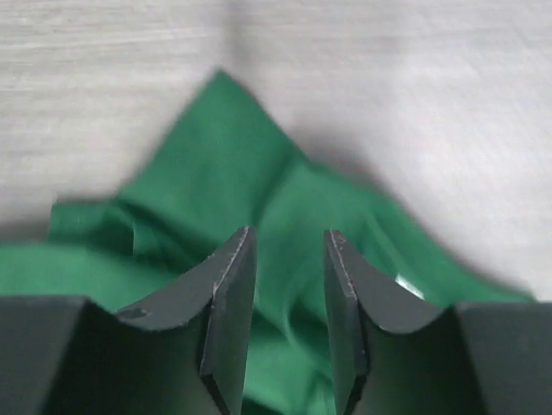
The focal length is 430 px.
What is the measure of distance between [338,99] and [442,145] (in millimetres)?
63

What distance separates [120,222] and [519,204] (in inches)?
8.86

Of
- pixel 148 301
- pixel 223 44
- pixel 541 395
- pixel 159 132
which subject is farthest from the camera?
pixel 159 132

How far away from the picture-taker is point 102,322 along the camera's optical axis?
3.9cm

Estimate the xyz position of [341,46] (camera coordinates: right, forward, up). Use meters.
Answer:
(0.032, 0.206, 0.080)

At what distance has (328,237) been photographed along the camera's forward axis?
131 millimetres

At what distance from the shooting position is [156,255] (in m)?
0.24

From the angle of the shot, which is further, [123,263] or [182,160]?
[123,263]

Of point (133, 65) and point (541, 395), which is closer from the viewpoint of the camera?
point (541, 395)

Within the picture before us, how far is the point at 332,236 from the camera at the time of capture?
5.19 inches

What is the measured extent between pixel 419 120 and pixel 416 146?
0.01 meters

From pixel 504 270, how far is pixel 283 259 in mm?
141

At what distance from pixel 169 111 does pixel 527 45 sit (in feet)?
0.61

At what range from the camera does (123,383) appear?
0.04 metres

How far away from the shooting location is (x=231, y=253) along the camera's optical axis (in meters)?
0.11

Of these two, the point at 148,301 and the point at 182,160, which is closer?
the point at 148,301

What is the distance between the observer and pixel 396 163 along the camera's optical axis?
0.23 m

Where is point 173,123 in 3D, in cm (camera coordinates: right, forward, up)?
(-5.4, 22.5, 4.4)

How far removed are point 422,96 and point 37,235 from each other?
235 mm

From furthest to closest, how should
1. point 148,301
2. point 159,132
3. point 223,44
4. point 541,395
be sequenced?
point 159,132
point 223,44
point 148,301
point 541,395

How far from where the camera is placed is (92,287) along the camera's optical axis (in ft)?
0.80

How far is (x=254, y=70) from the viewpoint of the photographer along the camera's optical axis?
8.39 inches

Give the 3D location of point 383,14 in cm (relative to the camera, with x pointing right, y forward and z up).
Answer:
(5.2, 19.9, 9.3)
